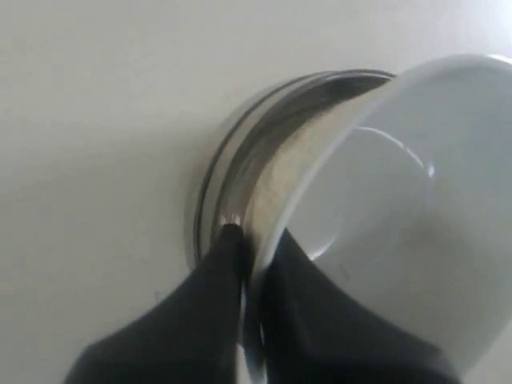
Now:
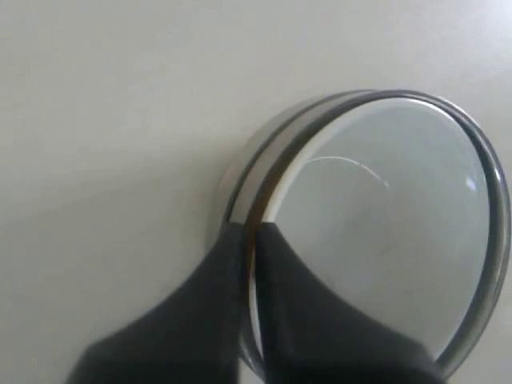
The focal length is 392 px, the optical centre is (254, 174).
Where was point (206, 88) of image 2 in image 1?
[189, 75]
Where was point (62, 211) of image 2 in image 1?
[48, 188]
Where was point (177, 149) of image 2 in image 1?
[160, 132]
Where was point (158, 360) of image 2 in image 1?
on the gripper
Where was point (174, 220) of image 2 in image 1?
[156, 200]
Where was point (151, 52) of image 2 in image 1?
[137, 38]
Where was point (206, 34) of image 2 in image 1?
[189, 23]
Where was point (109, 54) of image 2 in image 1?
[96, 39]
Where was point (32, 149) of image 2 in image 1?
[20, 127]
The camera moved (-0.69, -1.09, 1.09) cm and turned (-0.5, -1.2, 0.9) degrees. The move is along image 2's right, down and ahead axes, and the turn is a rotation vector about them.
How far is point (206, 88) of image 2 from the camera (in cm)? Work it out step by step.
Same point in image 1: (189, 75)
Lens distortion: small
Without the rotation = (189, 75) rotated by (0.5, 1.2, -0.9) degrees = (196, 73)
Shift in y = 73 - 88 = -15 px
Pixels from centre = 73 - 174 = -101 px
Depth = (focal length * move down - pixels from centre * move ahead) / shift = (392 * (-1.09) - (-101) * 1.09) / (-15) = (-427.28 - (-110.09)) / (-15) = -317.19 / (-15) = 21.1 cm
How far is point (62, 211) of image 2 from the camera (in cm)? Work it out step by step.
Same point in image 1: (48, 188)
Lens distortion: small
Without the rotation = (48, 188) rotated by (0.5, 1.2, -0.9) degrees = (59, 188)
Shift in y = 188 - 211 = -23 px
Pixels from centre = 188 - 174 = 14 px
Depth = (focal length * move down - pixels from centre * move ahead) / shift = (392 * (-1.09) - 14 * 1.09) / (-23) = (-427.28 - 15.26) / (-23) = -442.54 / (-23) = 19.2 cm
